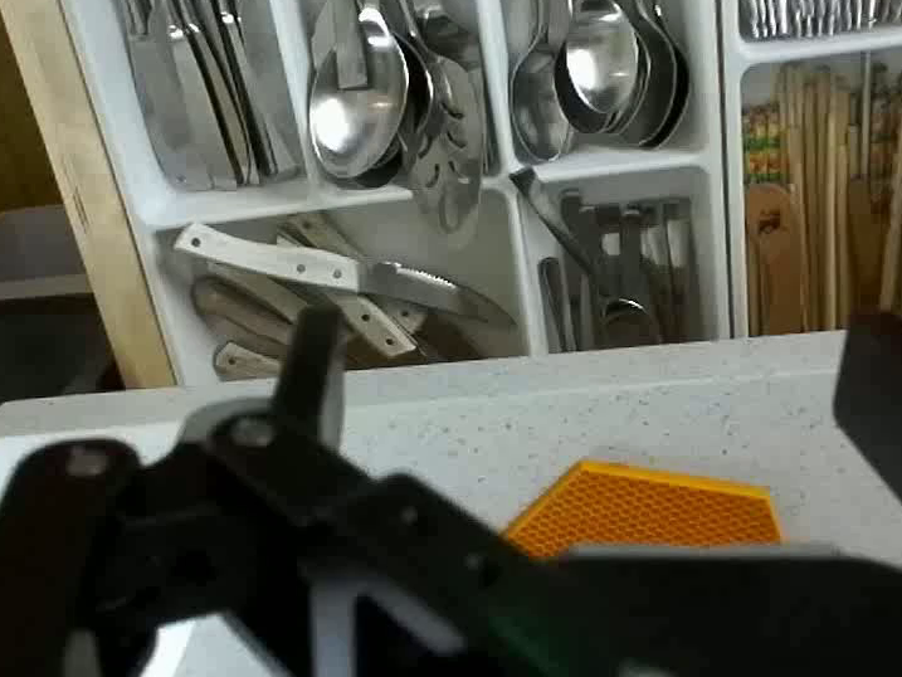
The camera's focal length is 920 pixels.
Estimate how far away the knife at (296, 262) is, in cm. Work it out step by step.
True span ≈ 21.1 cm
Opposite edges: (178, 237), (496, 304)
Apparent span = √((496 - 178)² + (304 - 237)²) = 325 px
Distance from the camera = focal length · true span / apparent span = 920 · 21.1 / 325 = 59.7 cm
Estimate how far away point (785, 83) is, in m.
0.538
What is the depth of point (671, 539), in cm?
48.6
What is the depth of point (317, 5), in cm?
55.3
